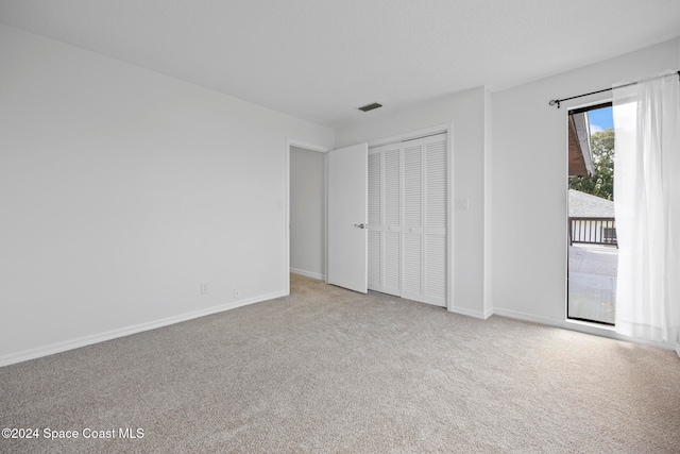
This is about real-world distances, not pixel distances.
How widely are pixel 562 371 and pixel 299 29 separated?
3161 mm

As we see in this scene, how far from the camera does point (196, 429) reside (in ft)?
4.98

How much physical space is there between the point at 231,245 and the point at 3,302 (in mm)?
1821

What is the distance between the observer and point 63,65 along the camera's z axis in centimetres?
241

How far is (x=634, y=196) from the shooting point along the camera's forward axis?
246 centimetres

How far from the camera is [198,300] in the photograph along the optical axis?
3229 mm

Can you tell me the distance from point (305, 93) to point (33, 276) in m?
2.97

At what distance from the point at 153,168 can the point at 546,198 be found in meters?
3.96

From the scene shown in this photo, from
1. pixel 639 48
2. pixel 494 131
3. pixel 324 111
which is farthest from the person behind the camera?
pixel 324 111

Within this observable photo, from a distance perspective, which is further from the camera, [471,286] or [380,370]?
[471,286]

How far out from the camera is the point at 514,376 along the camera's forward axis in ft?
6.63

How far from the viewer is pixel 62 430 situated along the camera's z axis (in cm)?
151

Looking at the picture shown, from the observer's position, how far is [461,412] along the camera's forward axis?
1.65m

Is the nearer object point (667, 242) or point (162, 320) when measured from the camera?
point (667, 242)

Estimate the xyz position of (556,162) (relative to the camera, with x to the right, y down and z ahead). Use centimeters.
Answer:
(216, -65, 293)

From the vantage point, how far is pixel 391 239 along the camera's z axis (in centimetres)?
409

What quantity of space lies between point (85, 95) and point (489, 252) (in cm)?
420

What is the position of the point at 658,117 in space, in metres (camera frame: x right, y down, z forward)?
(2.55, -0.88, 2.35)

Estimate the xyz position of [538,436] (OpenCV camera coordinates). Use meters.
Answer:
(0.99, 1.05, 1.47)

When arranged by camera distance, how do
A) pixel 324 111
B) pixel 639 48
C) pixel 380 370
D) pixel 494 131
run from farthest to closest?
pixel 324 111, pixel 494 131, pixel 639 48, pixel 380 370

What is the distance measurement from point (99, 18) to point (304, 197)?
3.63 metres

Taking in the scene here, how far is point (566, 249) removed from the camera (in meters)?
2.88
